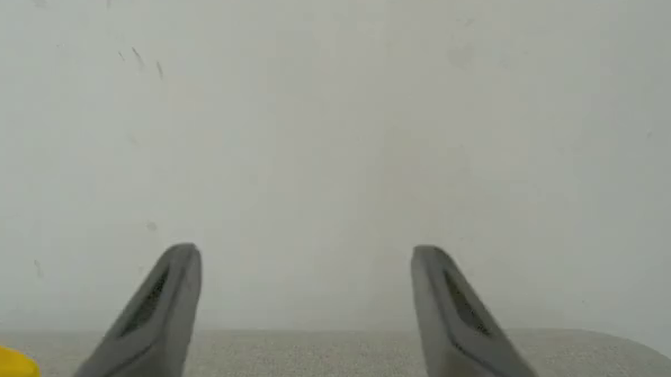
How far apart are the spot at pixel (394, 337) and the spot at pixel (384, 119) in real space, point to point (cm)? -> 18.7
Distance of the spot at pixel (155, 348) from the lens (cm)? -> 8.2
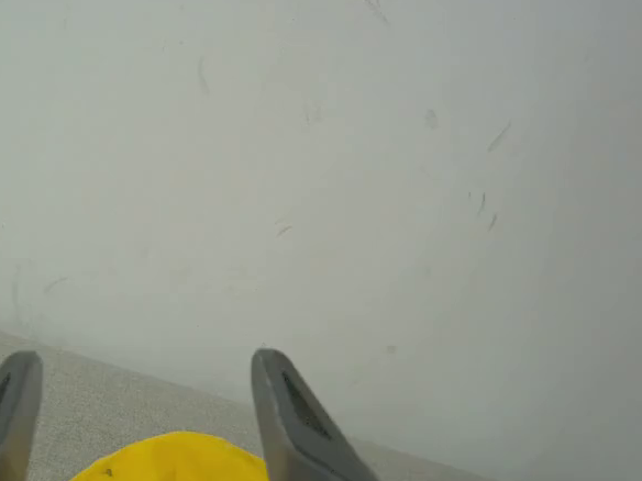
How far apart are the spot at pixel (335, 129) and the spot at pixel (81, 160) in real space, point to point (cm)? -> 23.0
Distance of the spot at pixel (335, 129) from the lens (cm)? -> 50.9
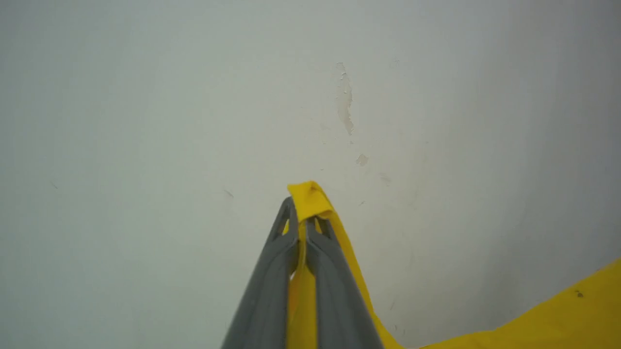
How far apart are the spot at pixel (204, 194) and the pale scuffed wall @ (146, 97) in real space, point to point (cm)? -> 13.5
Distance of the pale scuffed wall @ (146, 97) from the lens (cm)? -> 28.3
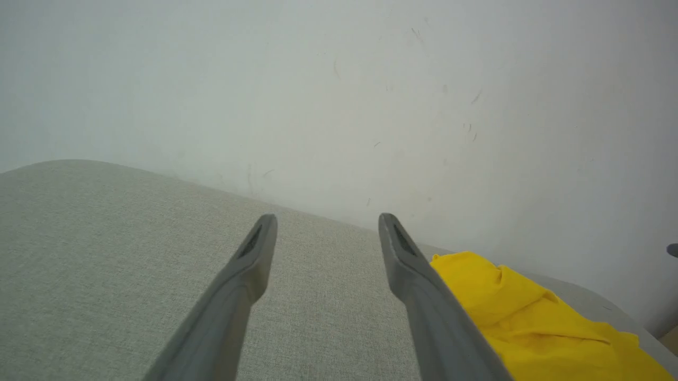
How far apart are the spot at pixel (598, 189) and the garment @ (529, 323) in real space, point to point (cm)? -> 51.6
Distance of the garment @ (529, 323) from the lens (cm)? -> 24.6
